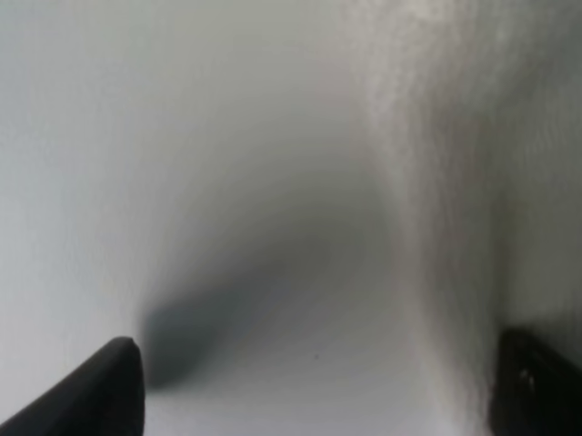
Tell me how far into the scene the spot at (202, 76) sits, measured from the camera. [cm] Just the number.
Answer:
10.9
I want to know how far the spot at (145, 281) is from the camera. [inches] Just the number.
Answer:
4.6
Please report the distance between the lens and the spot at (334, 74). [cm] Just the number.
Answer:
10.6
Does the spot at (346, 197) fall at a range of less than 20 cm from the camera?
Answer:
yes
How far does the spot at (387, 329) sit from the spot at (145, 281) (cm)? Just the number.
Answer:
5.2
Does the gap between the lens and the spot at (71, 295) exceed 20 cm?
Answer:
no
